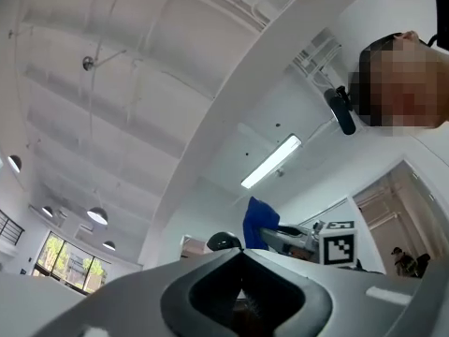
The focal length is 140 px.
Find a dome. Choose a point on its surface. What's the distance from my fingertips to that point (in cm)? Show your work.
Where the fingertips would meet: pixel (250, 247), depth: about 11.0 cm
Dome: pixel (224, 241), depth: about 21.6 cm
Ahead = object depth - fingertip depth = 21.6 - 11.0 = 10.6 cm
Right of the fingertips: about -3.5 cm
Down from the fingertips: about 4.2 cm
Total distance = sqrt(ahead^2 + right^2 + down^2) = sqrt(10.6^2 + (-3.5)^2 + 4.2^2) = 11.9 cm
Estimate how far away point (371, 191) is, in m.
1.74
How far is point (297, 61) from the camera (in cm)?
137.0
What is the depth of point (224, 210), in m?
3.56
